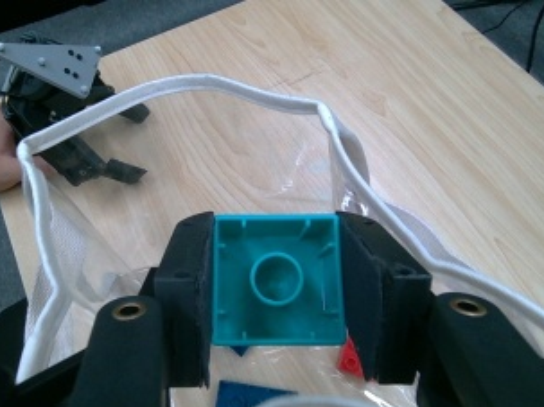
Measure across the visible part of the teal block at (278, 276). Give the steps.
Physical size ≈ 3.1 cm
Endpoints: (278, 216), (278, 345)
Size in pixels = 345 - 216 = 129 px
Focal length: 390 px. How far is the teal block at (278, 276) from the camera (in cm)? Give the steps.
Distance from the camera = focal length · physical size / size in pixels = 390 · 3.1 / 129 = 9.4 cm
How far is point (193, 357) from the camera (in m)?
0.074
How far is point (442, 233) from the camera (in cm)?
37.2
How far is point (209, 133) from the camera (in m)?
0.433
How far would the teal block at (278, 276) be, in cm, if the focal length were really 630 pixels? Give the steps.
Distance from the camera = focal length · physical size / size in pixels = 630 · 3.1 / 129 = 15.1 cm
